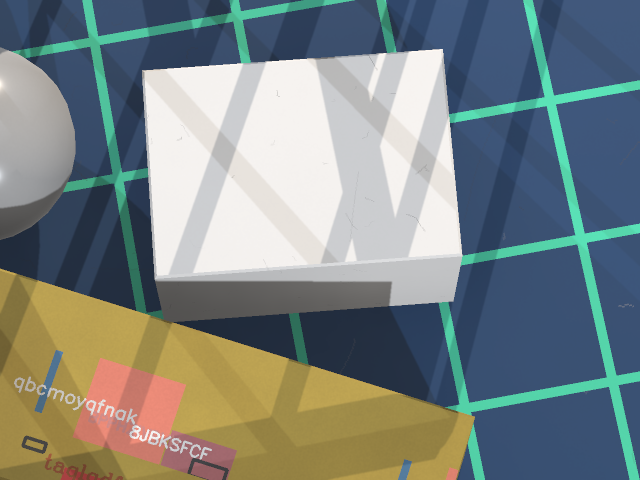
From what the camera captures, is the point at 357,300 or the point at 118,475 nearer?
the point at 118,475

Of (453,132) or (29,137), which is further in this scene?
(453,132)

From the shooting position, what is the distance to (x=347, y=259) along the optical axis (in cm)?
85.3

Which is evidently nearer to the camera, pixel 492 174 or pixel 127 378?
pixel 127 378

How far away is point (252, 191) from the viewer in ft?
2.82

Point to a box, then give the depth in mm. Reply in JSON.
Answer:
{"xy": [301, 185], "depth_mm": 859}

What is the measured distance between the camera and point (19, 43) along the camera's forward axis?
0.94 m

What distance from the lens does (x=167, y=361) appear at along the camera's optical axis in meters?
0.83

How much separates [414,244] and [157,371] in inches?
3.66

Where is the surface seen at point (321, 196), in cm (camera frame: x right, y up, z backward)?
(0.0, 1.4, -85.8)

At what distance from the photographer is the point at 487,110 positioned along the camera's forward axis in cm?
93.0

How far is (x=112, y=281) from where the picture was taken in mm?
913

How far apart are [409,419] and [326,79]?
0.12m

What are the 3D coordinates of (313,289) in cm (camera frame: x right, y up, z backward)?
(-0.2, -1.6, -88.0)

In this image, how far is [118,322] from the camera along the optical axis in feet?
2.75

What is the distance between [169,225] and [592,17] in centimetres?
18.3

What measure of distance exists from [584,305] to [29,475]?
0.679 ft

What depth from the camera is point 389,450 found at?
827 millimetres
